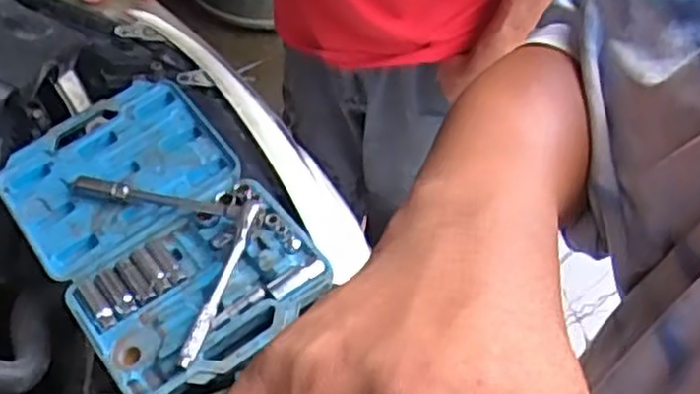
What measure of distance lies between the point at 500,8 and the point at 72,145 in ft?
1.73

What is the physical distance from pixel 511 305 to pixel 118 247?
2.244 feet

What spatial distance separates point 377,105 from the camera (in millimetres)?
1010

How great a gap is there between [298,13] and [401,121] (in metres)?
0.19

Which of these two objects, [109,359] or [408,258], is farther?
[109,359]

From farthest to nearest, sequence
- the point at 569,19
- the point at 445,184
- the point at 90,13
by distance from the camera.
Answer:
1. the point at 90,13
2. the point at 569,19
3. the point at 445,184

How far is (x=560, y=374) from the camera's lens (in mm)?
191

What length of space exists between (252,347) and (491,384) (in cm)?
58.5

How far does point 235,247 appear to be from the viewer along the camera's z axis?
76.2cm

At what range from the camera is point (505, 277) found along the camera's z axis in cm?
21.8

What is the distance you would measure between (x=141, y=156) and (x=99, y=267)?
15.4 centimetres

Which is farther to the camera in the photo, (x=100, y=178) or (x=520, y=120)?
(x=100, y=178)

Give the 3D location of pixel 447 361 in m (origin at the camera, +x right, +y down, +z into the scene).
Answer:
(0.024, 0.040, 0.182)

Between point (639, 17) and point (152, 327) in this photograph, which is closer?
point (639, 17)

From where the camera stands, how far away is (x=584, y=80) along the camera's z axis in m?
0.35

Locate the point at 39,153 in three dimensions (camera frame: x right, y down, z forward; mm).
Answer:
(-365, -51, 886)

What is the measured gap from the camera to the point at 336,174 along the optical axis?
1.17 m

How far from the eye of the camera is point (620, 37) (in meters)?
0.34

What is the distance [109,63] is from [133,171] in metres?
0.22

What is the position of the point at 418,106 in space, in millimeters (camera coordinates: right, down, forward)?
(89, -115, 965)

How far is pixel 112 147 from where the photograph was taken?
0.90 m

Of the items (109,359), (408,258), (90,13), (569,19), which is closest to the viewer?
(408,258)

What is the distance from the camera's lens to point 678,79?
313 mm
